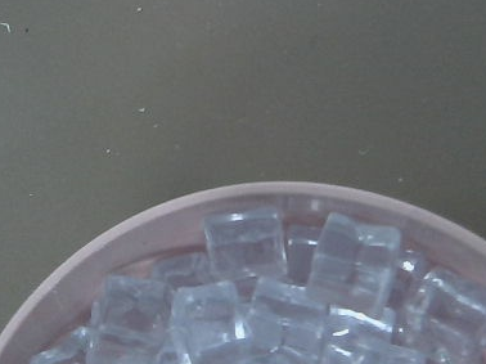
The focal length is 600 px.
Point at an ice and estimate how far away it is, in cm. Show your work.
Position in the image: (244, 242)
Opposite edges: (207, 250), (282, 240)
Apparent size = sqrt((282 - 207)**2 + (250 - 240)**2) = 76 px
Actual size ~ 2.4 cm
Distance from the camera = focal length * actual size / apparent size = 600 * 2.4 / 76 = 18.9 cm
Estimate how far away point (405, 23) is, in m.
0.269
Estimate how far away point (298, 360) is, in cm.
18.8
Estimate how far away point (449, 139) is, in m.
0.257
